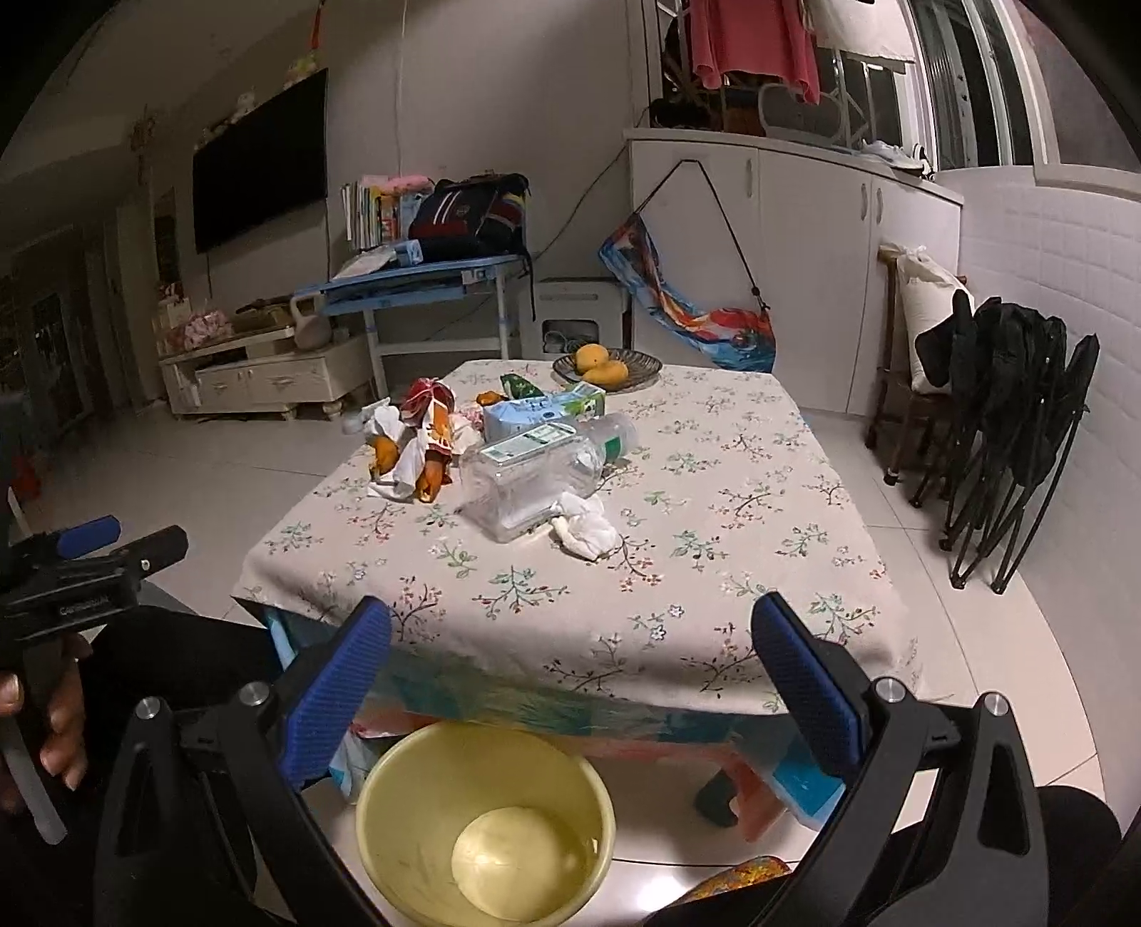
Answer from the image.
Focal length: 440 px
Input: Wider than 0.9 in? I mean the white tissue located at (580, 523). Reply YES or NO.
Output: YES
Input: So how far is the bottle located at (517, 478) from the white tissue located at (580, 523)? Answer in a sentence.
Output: I get 2.1 in.
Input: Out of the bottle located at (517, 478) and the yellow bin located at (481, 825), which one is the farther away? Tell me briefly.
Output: The yellow bin, by depth.
